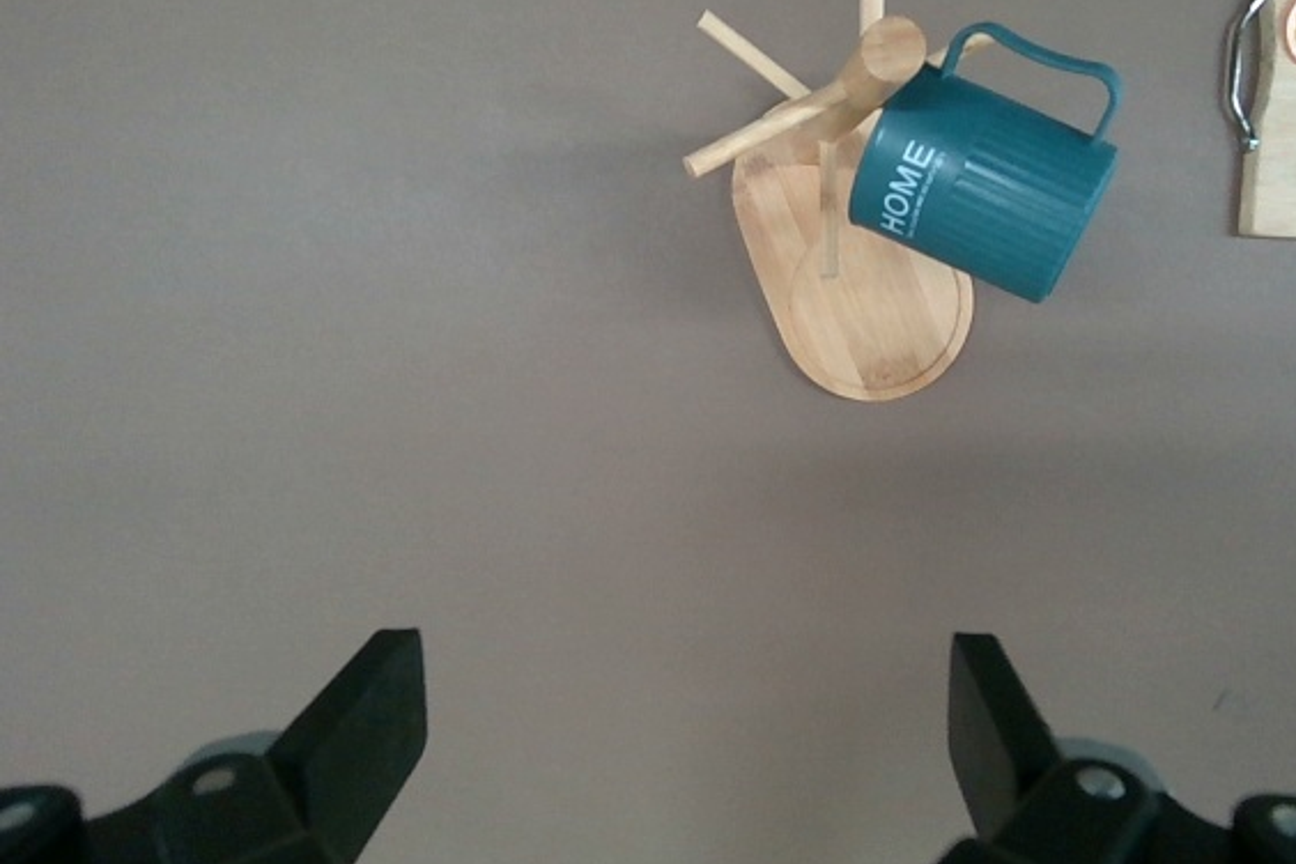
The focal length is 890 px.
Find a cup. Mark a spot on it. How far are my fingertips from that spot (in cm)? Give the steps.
Where the fingertips would meet: pixel (686, 686), depth ≈ 16.4 cm
Cup: pixel (977, 180), depth ≈ 36.8 cm
Ahead = object depth - fingertip depth = 36.8 - 16.4 = 20.4 cm
Right of the fingertips ≈ 10.8 cm
Down from the fingertips ≈ -13.2 cm
Straight-line distance = √(ahead² + right² + down²) = √(20.4² + 10.8² + (-13.2)²) = 26.6 cm
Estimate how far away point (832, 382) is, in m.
0.623
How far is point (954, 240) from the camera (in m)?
0.386
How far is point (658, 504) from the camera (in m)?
0.637
